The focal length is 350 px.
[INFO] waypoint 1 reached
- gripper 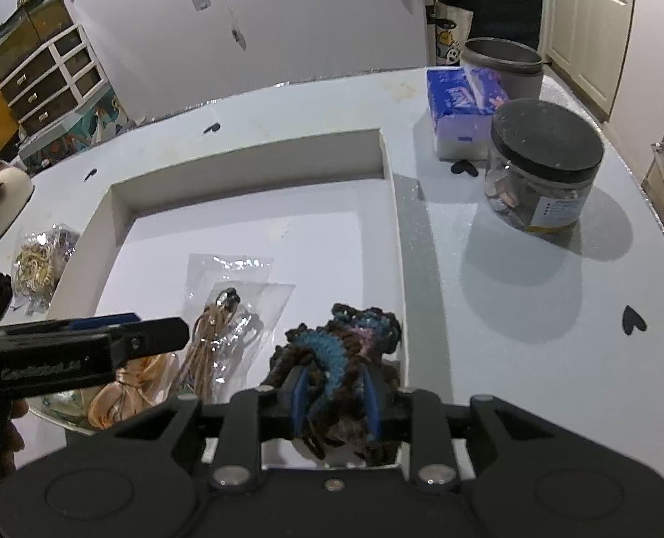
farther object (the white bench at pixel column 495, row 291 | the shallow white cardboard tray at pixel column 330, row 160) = the shallow white cardboard tray
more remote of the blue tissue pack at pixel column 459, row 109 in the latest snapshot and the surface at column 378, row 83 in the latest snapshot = the surface at column 378, row 83 in the latest snapshot
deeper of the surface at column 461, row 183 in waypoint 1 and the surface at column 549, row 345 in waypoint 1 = the surface at column 461, row 183 in waypoint 1
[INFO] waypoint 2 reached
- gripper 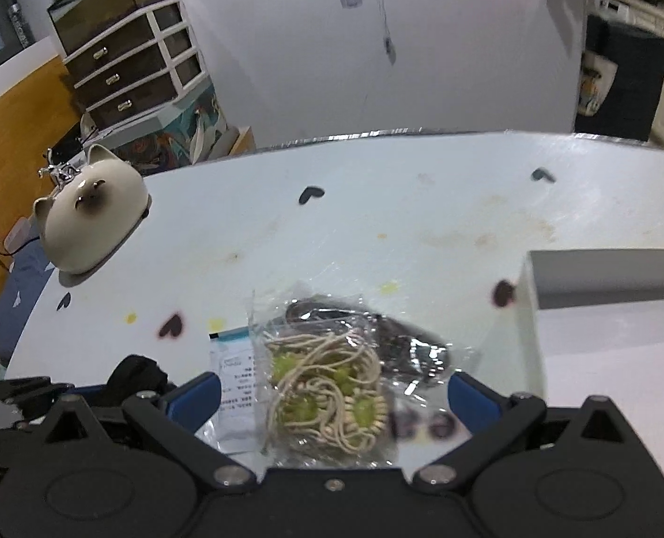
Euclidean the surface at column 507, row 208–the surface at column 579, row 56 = 35 inches
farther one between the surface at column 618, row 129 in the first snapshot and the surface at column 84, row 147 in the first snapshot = the surface at column 618, row 129 in the first snapshot
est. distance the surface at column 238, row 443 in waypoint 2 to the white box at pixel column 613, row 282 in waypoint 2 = 12 inches
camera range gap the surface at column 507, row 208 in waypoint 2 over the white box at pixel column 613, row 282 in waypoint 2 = 4 inches
